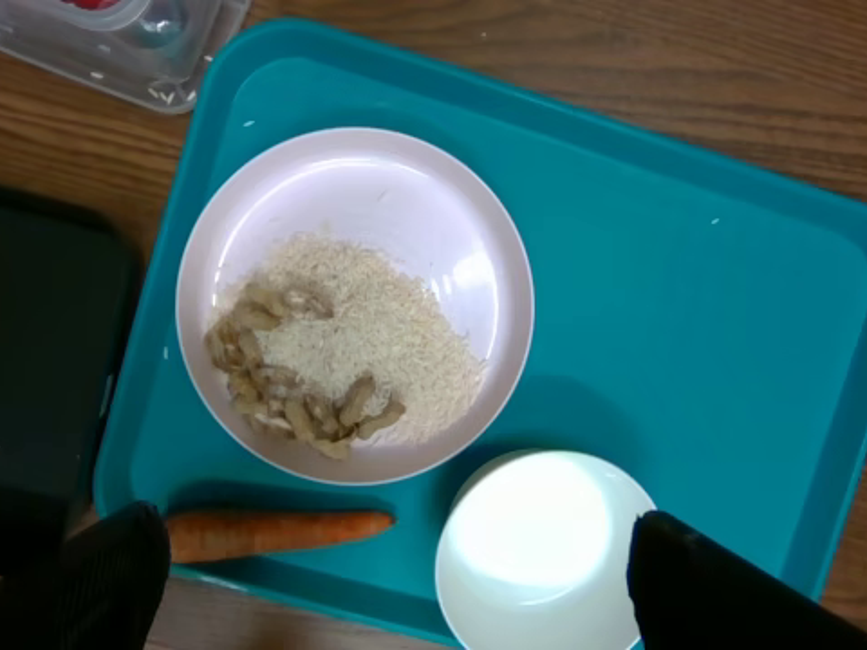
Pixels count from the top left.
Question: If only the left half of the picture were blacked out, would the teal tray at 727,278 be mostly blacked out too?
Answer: no

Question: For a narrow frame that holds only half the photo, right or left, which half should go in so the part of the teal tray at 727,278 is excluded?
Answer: left

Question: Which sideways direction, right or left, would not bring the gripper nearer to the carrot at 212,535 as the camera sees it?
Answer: right

